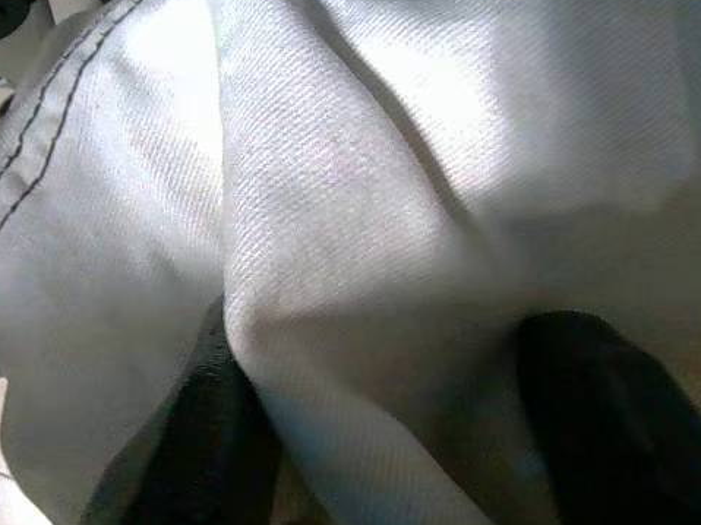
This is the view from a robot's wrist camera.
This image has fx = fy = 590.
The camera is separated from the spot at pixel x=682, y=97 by 8 cm.
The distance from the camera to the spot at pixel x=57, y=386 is 10 cm.
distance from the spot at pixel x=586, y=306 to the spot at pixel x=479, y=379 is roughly 2 cm
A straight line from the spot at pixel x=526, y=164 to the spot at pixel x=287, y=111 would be 3 cm long.
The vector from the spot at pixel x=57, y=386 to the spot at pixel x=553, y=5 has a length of 10 cm.
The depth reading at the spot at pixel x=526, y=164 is 8 cm.
